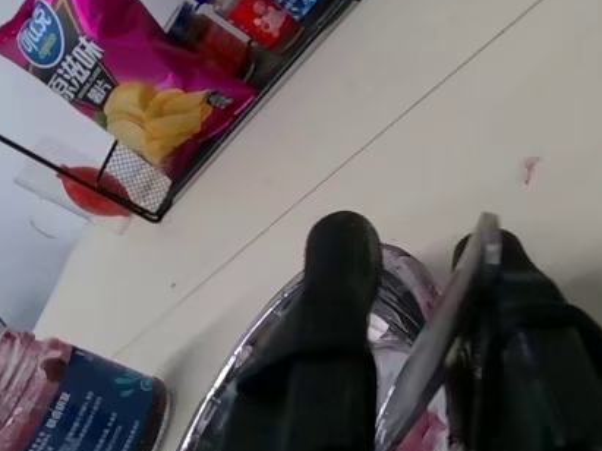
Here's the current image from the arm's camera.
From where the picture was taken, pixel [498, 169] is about 165 millimetres away.
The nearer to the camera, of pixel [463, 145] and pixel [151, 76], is pixel [463, 145].
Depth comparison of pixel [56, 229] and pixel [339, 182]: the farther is pixel [56, 229].
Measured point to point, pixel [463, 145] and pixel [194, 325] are 193 millimetres apart.
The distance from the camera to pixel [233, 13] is 449 millimetres.
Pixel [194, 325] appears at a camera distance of 323 millimetres.
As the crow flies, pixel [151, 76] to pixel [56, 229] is 612 millimetres.
